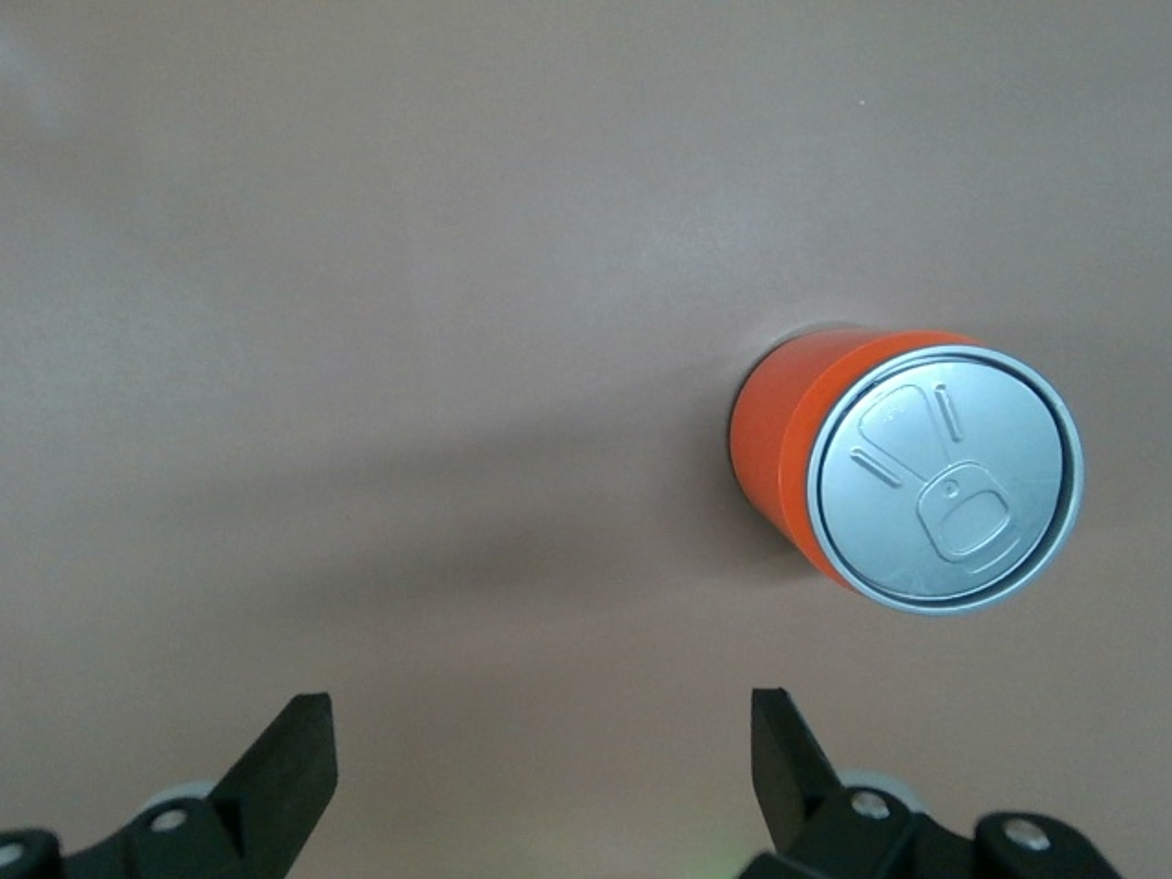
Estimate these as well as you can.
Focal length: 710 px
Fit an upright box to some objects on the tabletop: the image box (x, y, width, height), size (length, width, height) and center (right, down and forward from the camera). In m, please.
orange tin can: [731, 328, 353, 285]; [0.184, 0.159, 0.204]; [0.209, 0.008, 0.518] m

